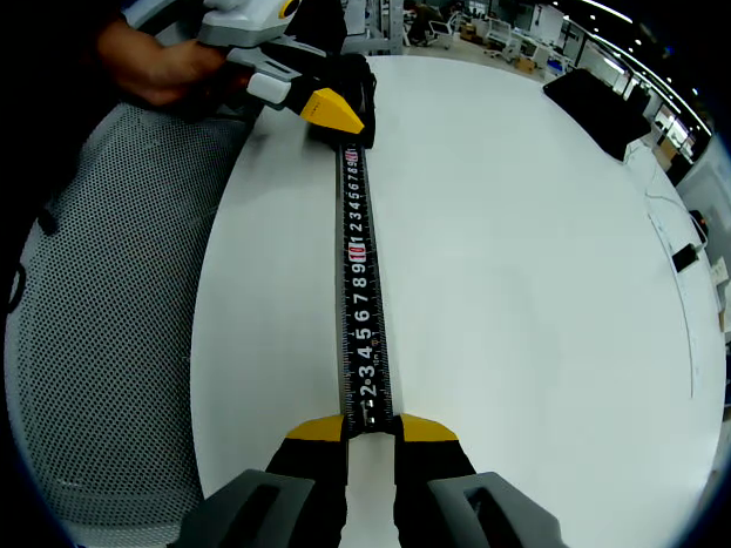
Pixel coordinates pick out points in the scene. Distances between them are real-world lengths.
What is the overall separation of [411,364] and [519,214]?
0.491 ft

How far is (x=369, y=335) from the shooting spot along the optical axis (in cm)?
12.0

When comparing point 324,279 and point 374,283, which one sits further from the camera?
point 324,279

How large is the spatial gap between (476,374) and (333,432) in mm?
91

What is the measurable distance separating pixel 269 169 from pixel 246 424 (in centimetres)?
21.3

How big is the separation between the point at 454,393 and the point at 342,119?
0.208 meters

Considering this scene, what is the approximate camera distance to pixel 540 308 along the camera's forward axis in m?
0.142

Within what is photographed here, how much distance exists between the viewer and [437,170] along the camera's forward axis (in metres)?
0.195

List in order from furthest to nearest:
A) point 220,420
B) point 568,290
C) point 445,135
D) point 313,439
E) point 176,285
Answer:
point 445,135 → point 176,285 → point 568,290 → point 220,420 → point 313,439

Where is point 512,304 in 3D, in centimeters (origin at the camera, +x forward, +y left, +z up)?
(14.4, -9.8, -1.9)

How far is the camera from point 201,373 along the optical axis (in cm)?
13.5

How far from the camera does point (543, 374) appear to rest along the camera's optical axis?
12.3 cm

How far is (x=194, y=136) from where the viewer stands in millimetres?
195

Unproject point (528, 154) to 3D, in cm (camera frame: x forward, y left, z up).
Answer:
(20.8, -17.7, 13.7)

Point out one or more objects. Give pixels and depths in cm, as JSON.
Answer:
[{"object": "case", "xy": [345, 83], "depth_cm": 17.7}, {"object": "blade", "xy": [359, 300], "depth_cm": 12.9}]

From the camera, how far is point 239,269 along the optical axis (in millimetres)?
166

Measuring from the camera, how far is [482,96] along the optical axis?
0.265m

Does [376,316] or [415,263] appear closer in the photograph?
[376,316]
